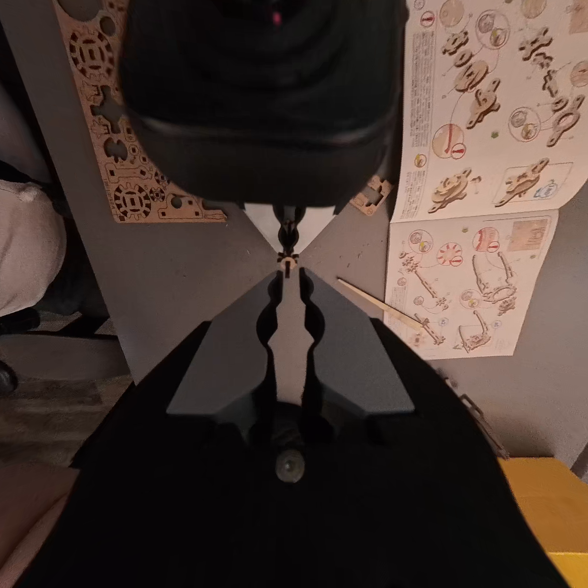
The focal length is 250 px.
Input: So how far away from us is the point at <182, 400> in this picture in m? Use a full sentence.
Output: From the look of it, the point at <182, 400> is 0.07 m from the camera.
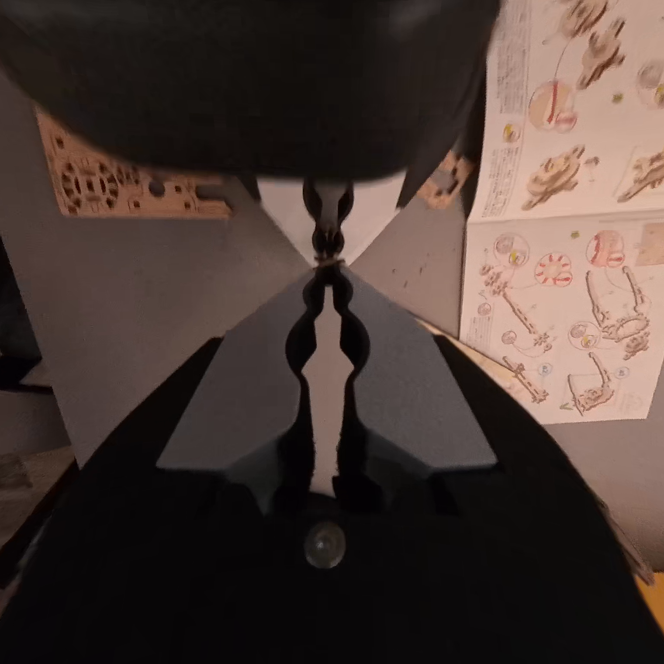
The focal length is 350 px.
Input: So how far away from us is the point at <634, 48> in this picture in m? Use a full sentence.
Output: From the look of it, the point at <634, 48> is 0.16 m from the camera.
